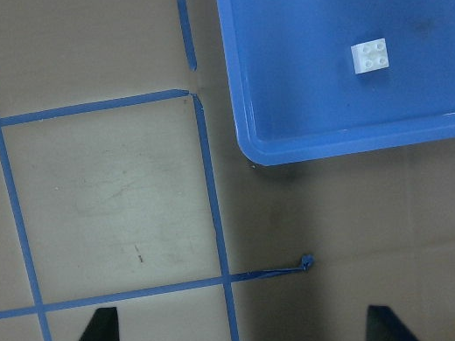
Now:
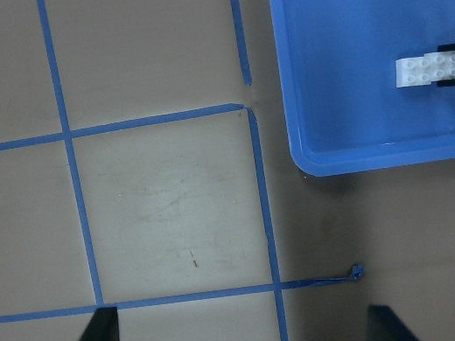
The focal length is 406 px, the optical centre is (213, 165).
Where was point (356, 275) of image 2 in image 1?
[305, 265]
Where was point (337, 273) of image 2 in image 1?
[287, 263]
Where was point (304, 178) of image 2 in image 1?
[252, 167]
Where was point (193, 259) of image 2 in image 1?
[138, 254]
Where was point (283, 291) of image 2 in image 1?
[232, 284]
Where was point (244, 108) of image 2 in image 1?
[189, 94]
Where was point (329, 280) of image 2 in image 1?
[279, 271]
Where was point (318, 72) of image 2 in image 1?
[265, 56]
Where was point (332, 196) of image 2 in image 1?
[282, 185]
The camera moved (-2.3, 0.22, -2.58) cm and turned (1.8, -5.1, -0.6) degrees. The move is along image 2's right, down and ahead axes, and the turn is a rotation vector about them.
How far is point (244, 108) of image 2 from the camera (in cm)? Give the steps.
In image 1: (189, 94)
Lens distortion: small
Corrected for the turn = (189, 94) rotated by (-1.8, 5.1, 0.6) degrees = (226, 107)
Parallax in x = 226 - 244 = -18 px
Pixels from centre = 226 - 213 = 13 px
Depth = (focal length * move right - pixels from centre * move ahead) / parallax = (406 * (-2.3) - 13 * (-2.58)) / (-18) = (-933.8 - (-33.54)) / (-18) = -900.26 / (-18) = 50.0 cm
